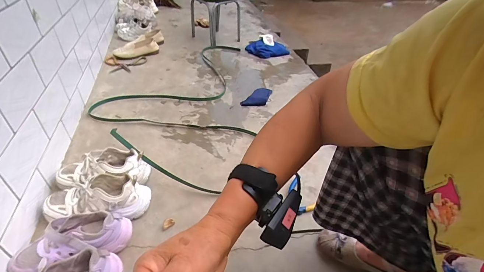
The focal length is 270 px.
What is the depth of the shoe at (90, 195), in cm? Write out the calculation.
Edges: (45, 199), (151, 197)
Real size across the line of sight ≈ 25.4 cm
Size in the image = sqrt((151 - 45)^2 + (199 - 197)^2) = 106 px
Distance from the camera = focal length * real size / size in the image = 270 * 25.4 / 106 = 64.7 cm
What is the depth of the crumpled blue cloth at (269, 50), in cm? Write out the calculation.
Edges: (245, 46), (289, 53)
Real size across the line of sight ≈ 24.9 cm
Size in the image = sqrt((289 - 245)^2 + (53 - 46)^2) = 45 px
Distance from the camera = focal length * real size / size in the image = 270 * 24.9 / 45 = 149.4 cm
